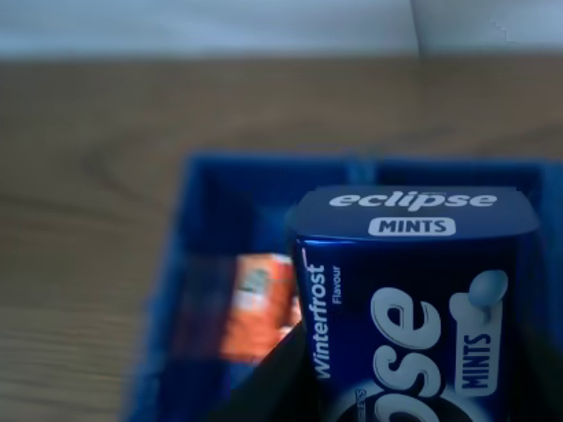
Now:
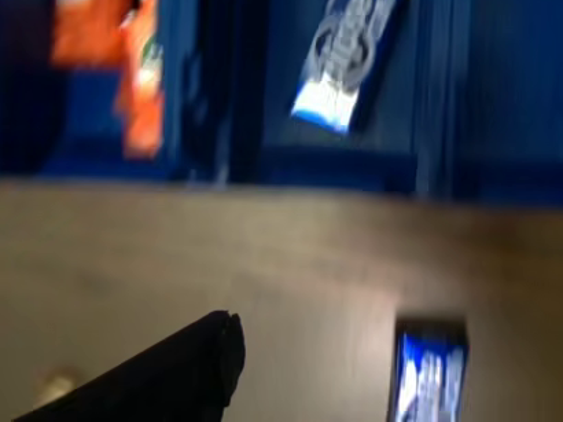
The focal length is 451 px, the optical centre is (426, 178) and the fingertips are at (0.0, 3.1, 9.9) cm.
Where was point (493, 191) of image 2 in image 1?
out of view
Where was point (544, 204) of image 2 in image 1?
out of view
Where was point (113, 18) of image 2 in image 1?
[275, 323]
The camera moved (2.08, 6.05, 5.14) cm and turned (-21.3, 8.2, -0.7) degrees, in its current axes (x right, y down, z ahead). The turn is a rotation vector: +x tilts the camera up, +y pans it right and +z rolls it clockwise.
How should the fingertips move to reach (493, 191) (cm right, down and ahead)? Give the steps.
In image 1: out of view, so can't triangulate
Depth by eye ≈ 22.3 cm
Right of the camera = (x − centre x) × depth / focal length = (493 − 426) × 22.3 / 451 = 3.3 cm
Down from the camera = (y − centre y) × depth / focal length = (191 − 178) × 22.3 / 451 = 0.6 cm
Offset = (right, down, depth) − fingertips = (3.3, 0.6, 22.3) − (0.0, 3.1, 9.9) = (3.3, -2.5, 12.4) cm
Would the fingertips close on that exact spot? no
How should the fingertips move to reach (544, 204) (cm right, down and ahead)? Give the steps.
In image 1: out of view, so can't triangulate
Depth by eye ≈ 22.3 cm
Right of the camera = (x − centre x) × depth / focal length = (544 − 426) × 22.3 / 451 = 5.8 cm
Down from the camera = (y − centre y) × depth / focal length = (204 − 178) × 22.3 / 451 = 1.3 cm
Offset = (right, down, depth) − fingertips = (5.8, 1.3, 22.3) − (0.0, 3.1, 9.9) = (5.8, -1.8, 12.4) cm
Would the fingertips close on that exact spot? no
